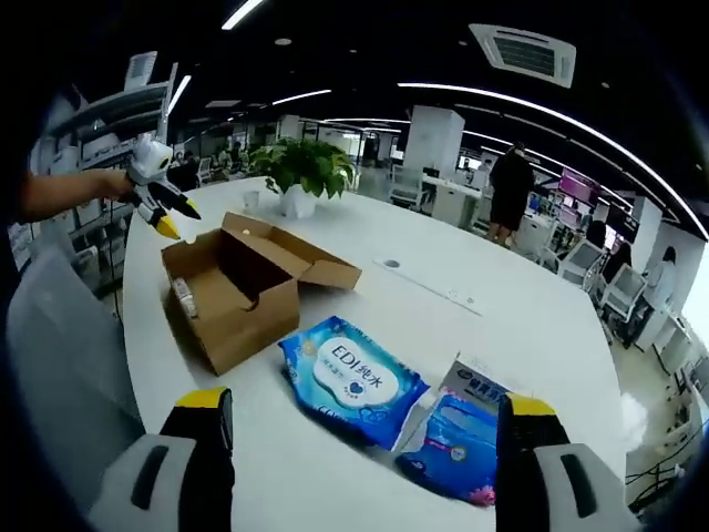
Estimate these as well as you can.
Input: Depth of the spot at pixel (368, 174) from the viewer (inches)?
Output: 207.6in.
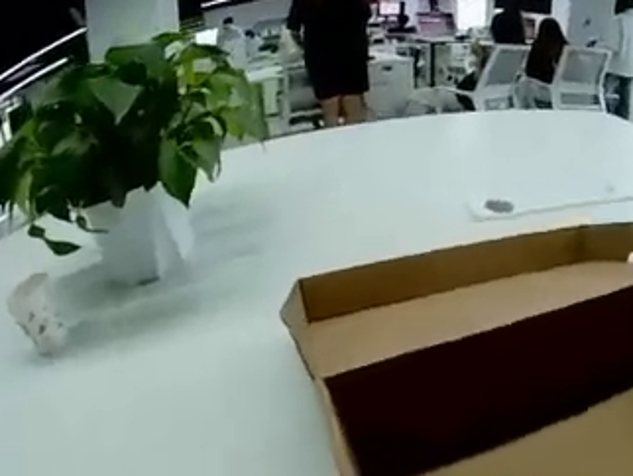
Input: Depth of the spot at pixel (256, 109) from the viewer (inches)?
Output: 22.3in.
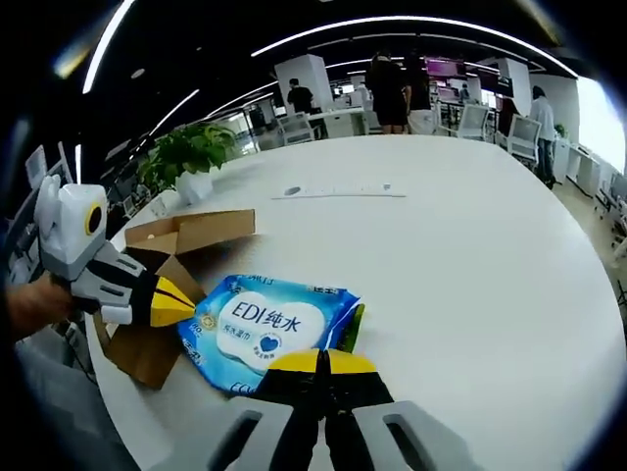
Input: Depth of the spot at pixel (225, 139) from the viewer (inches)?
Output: 24.7in.
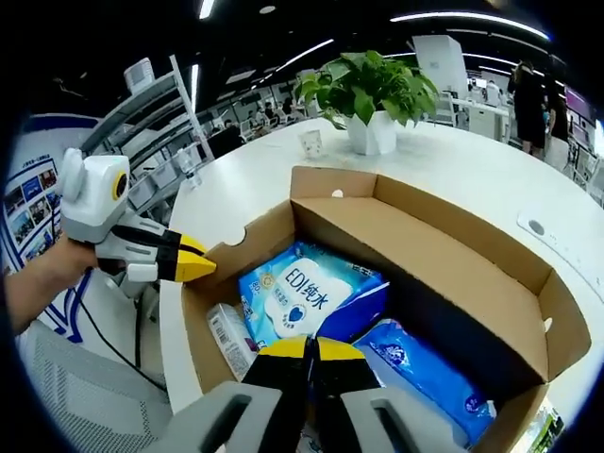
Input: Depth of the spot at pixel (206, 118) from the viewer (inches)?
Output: 167.8in.
